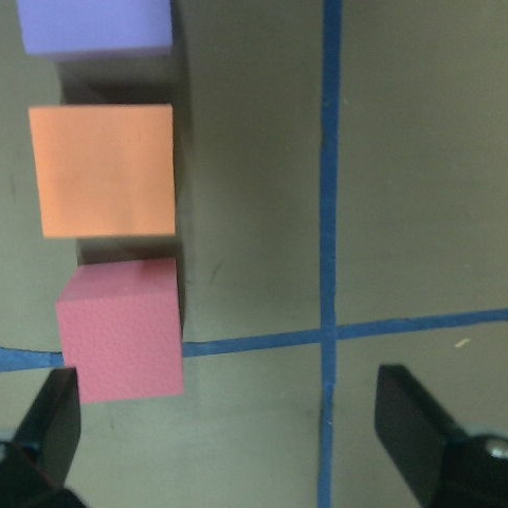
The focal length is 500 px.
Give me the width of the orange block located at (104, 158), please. Approximately 6.0 centimetres
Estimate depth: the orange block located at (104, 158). Approximately 21.7 centimetres
